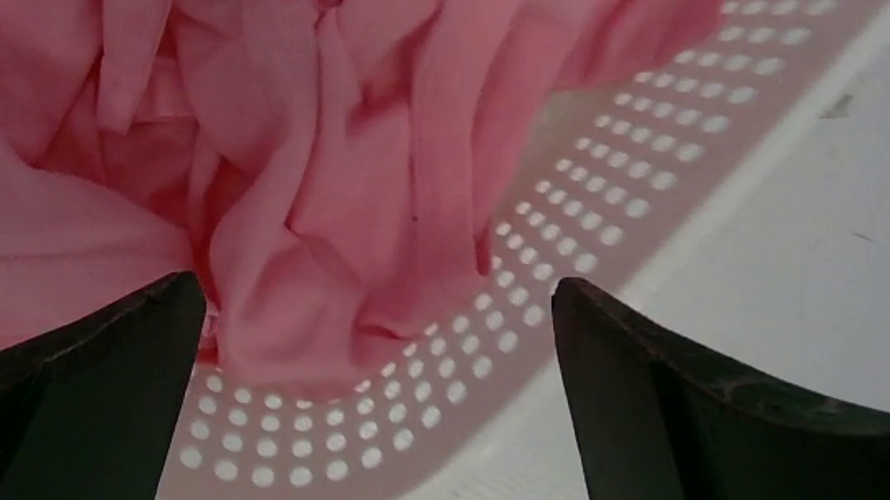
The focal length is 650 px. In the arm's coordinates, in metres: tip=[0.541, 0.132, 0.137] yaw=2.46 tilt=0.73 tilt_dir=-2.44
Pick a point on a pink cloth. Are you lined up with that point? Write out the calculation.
Pink cloth: pixel (246, 50)
Where the gripper would land if lowered vertically: (346, 227)
Error right in the picture ≈ -0.031 m
Error up in the picture ≈ 0.059 m
Picture right, in the arm's axes = (cos(yaw), sin(yaw)) = (cos(2.46), sin(2.46)) = (-0.777, 0.630)
Picture up, in the arm's axes = (-sin(yaw), cos(yaw)) = (-0.630, -0.777)
Move = error right × picture right + error up × picture up = -0.031 × (-0.777, 0.630) + 0.059 × (-0.630, -0.777) = (-0.013, -0.065) m
New position = tip + move = (0.541, 0.132) + (-0.013, -0.065) = (0.528, 0.067) m
Length of the move = √((-0.013)² + (-0.065)²) = 0.066 m
Lined up (within 0.02 m)? 0.066 ≥ 0.02, so no
